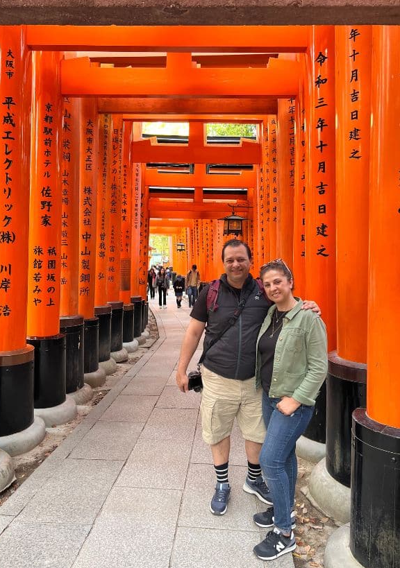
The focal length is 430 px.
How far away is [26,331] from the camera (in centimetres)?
400

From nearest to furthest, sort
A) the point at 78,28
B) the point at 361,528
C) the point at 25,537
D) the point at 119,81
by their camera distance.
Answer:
the point at 361,528 < the point at 25,537 < the point at 78,28 < the point at 119,81

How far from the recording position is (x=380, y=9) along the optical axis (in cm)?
123

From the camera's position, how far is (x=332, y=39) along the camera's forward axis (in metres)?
3.79

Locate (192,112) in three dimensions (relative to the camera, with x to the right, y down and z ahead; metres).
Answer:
(-0.12, -2.56, 6.33)

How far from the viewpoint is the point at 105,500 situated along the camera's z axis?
9.34 feet

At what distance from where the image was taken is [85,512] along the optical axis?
2702mm

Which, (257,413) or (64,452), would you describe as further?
(64,452)

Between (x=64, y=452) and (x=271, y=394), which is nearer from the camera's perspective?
(x=271, y=394)

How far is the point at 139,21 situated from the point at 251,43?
353cm

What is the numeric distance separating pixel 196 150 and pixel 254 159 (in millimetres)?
1327

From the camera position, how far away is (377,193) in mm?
2061

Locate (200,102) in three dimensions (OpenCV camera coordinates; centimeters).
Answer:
(0, -271, 638)

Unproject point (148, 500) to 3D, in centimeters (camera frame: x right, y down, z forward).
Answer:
(-34, 144, 284)

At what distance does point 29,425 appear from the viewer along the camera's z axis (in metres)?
4.03

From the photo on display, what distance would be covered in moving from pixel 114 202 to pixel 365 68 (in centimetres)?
553

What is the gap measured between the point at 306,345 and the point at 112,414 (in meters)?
3.11

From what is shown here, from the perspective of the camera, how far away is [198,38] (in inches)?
169

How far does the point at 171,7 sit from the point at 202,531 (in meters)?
2.59

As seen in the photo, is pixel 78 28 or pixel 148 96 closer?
pixel 78 28

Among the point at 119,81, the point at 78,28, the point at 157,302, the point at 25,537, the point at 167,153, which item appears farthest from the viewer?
the point at 157,302

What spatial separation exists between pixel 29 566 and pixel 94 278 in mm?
4495

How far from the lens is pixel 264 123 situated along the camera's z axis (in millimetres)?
8855
